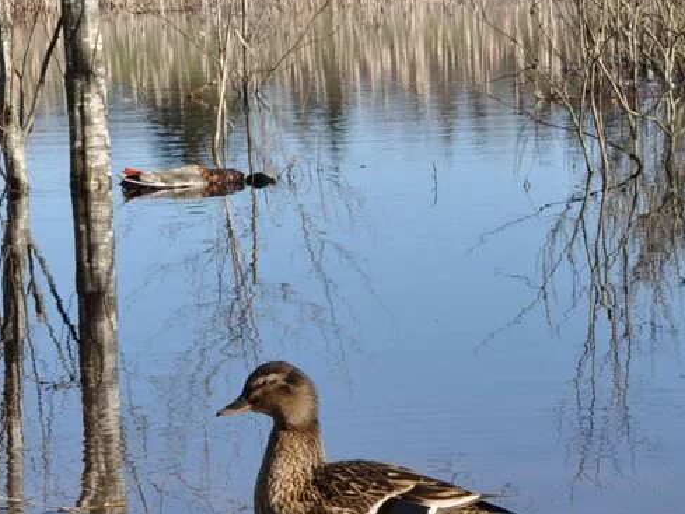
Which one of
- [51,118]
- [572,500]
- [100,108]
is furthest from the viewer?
[51,118]

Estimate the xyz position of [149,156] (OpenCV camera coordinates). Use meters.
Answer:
(-1.75, -0.91, 17.43)

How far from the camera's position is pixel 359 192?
14928mm

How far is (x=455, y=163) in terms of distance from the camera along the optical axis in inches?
649

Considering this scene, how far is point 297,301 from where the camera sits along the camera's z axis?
34.9 feet

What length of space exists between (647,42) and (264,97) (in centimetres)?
481

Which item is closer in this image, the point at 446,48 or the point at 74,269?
the point at 74,269

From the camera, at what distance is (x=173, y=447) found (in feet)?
24.7

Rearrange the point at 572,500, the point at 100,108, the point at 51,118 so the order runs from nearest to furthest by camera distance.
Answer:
the point at 572,500
the point at 100,108
the point at 51,118

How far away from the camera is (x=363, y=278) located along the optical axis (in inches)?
446

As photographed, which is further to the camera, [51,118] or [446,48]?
[446,48]

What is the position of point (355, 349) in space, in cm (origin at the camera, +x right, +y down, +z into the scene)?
(6, 45, 930)

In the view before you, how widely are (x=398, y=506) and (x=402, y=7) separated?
31.2 m

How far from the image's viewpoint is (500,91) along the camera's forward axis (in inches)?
890

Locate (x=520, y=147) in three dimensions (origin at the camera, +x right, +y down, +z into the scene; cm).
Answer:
(160, -98, 1742)

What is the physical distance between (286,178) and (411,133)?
127 inches

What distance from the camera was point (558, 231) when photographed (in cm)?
1269

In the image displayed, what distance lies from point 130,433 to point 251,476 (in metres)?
0.87

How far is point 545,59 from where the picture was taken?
81.2 ft

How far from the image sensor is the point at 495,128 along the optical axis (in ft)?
62.5

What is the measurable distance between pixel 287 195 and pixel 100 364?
19.5 feet

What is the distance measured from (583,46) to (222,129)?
3306mm
